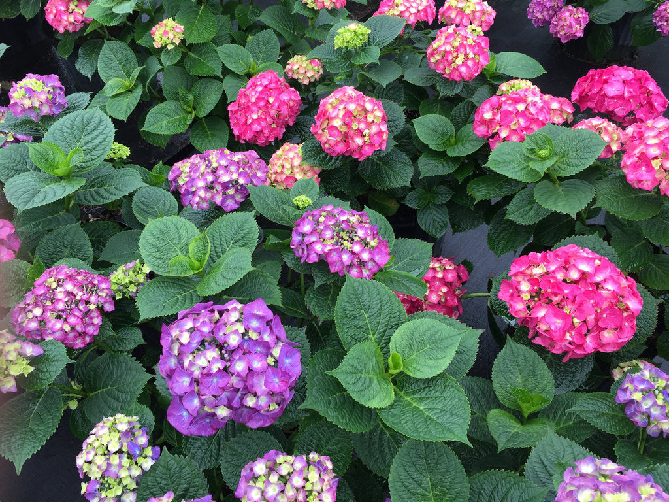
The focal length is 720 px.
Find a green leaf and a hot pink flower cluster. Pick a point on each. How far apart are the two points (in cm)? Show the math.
Green leaf: pixel (166, 297), depth ≈ 87.5 cm
Hot pink flower cluster: pixel (572, 301), depth ≈ 91.5 cm
Offset in the image plane ≈ 50.7 cm
Depth offset = 91.5 - 87.5 = 4.0 cm
Distance = √(offset in the image plane² + depth offset²) = √(50.7² + 4.0²) = 50.9 cm
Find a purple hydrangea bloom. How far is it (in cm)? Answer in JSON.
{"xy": [227, 367], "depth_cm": 75.2}
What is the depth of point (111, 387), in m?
0.95
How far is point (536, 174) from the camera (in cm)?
109.9
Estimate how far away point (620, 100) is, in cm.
119.8
